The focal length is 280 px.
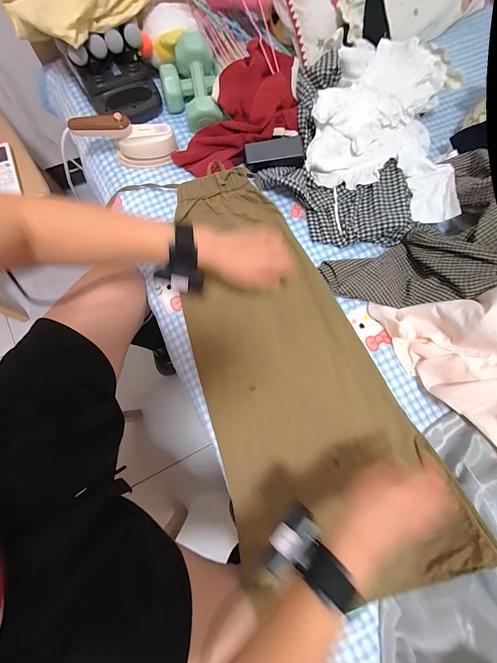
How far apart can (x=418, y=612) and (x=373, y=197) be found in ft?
2.405

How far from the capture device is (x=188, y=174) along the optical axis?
0.629 meters

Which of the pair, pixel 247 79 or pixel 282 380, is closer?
pixel 282 380

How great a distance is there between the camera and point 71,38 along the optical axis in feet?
1.635

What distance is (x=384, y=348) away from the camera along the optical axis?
0.547 m

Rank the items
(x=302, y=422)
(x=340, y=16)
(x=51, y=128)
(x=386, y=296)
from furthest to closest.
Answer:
(x=51, y=128), (x=340, y=16), (x=386, y=296), (x=302, y=422)

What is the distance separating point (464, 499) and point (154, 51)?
1029mm

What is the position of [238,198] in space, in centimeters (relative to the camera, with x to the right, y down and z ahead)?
(-2.1, -26.8, 55.6)

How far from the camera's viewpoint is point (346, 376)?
0.500 m

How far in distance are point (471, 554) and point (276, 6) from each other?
1.146 m

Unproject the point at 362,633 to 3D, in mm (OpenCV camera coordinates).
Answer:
(174, 461, 421)

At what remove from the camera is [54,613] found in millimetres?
323

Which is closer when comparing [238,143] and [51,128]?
[238,143]

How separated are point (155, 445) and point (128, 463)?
9.4cm

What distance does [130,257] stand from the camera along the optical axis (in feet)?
1.171

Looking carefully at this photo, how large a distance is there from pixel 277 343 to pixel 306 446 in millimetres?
184

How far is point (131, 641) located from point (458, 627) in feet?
1.485

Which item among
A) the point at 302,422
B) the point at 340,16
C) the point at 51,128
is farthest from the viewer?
the point at 51,128

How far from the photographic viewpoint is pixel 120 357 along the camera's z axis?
554mm

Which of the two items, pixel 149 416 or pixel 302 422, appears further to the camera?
pixel 149 416

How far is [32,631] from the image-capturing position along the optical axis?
0.301 m

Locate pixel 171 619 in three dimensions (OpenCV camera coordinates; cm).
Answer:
(-11.1, 41.2, 39.4)

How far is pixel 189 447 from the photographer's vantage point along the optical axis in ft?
2.962
